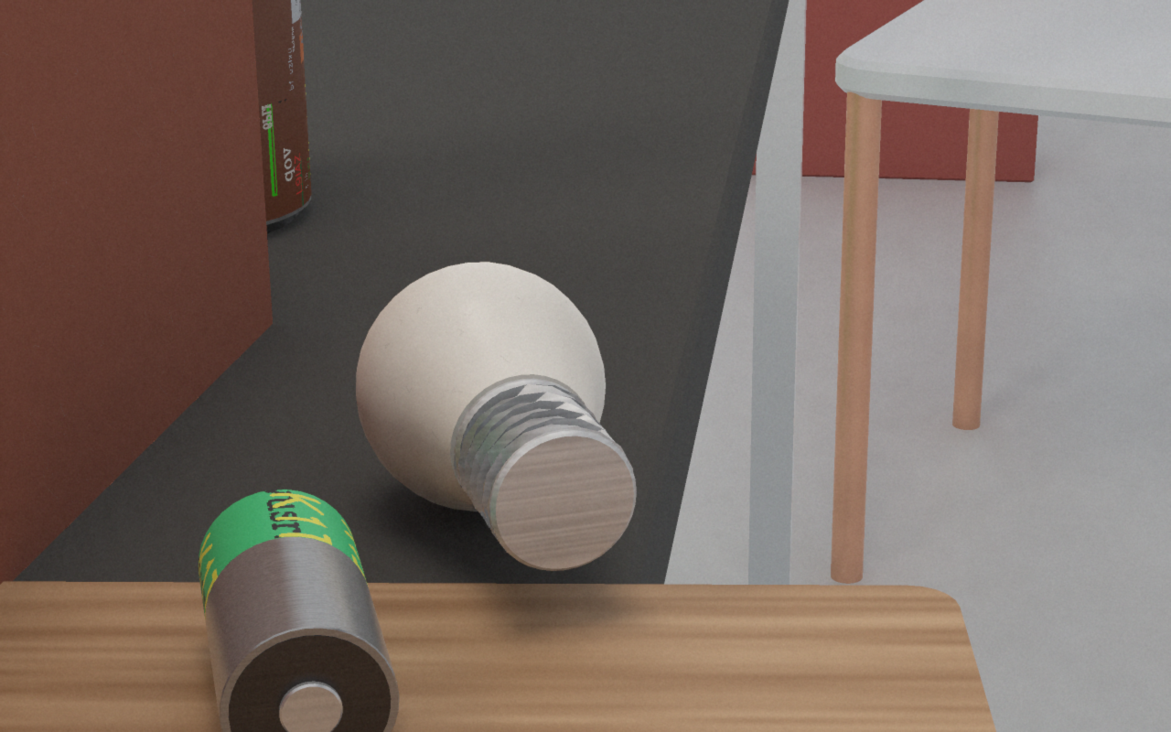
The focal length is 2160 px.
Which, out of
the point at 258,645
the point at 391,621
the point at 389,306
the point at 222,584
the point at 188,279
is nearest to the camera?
the point at 258,645

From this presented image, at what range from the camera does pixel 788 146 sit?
149.2 centimetres

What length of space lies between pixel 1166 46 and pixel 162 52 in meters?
1.442

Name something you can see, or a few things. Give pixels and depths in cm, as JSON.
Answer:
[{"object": "bulb", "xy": [498, 411], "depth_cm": 36.3}]

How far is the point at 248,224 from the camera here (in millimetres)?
490

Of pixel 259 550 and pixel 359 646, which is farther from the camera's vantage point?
pixel 259 550

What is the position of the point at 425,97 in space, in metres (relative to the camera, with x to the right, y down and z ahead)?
(-0.053, -0.089, 0.718)

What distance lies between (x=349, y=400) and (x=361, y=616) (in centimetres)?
14.9

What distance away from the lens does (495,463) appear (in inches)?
13.85

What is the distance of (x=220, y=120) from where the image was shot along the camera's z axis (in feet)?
1.538

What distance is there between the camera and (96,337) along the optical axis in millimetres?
412

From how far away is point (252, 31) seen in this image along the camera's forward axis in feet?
1.590

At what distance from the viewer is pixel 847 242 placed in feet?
5.803

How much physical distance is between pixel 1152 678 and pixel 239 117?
1.374m

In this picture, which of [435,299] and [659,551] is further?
[659,551]

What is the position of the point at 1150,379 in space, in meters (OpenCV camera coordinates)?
(0.607, 0.014, 2.323)

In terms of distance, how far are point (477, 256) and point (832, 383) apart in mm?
1788

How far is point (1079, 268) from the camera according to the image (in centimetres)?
267.9
